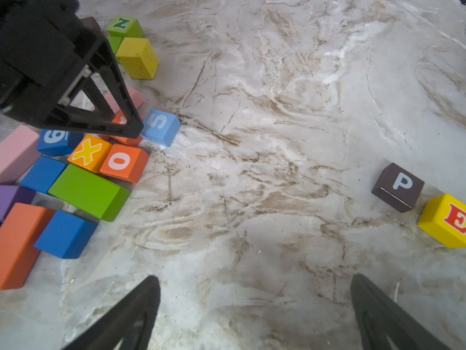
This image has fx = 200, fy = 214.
Operator: How far the fingers are from the long green block at pixel (80, 187)?
(A) 37cm (B) 18cm
Robot: B
Operator: To get my fingers lined up with the yellow block at pixel (449, 220), which way and how far do I move sideways?
(A) 15cm right (B) 15cm left
Robot: A
Operator: How far off is the yellow block at pixel (449, 220) from whoever took this picture?
(A) 3cm (B) 7cm (C) 15cm
Robot: C
